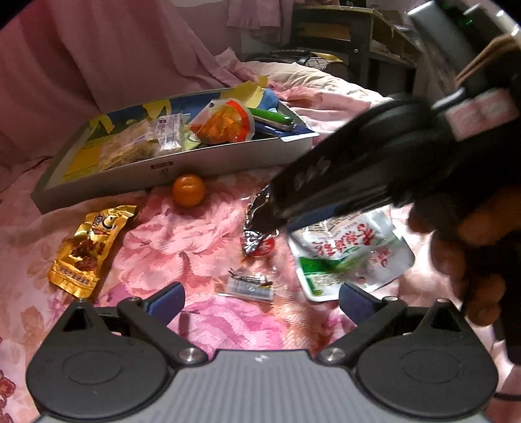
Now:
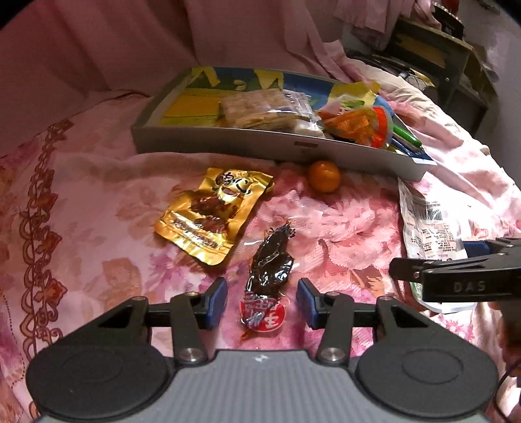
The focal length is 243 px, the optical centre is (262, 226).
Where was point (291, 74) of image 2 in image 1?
[176, 97]
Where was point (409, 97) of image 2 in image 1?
[304, 79]
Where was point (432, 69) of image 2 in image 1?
[338, 46]
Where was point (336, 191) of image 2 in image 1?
[204, 201]
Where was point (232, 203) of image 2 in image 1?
[99, 241]
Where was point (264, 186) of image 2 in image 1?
[127, 217]
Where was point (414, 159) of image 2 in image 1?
[283, 139]
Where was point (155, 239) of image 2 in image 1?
[50, 287]
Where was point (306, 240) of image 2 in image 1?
[165, 258]
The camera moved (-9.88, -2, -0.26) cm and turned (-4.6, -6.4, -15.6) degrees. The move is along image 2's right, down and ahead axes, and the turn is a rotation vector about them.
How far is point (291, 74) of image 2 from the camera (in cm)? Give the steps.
Match in image 1: (176, 97)
Lens distortion: too large to triangulate
Estimated depth ≈ 39.3 cm
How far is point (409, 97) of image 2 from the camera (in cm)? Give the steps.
Match in image 1: (304, 79)
Lens distortion: too large to triangulate
Estimated depth ≈ 39.5 cm
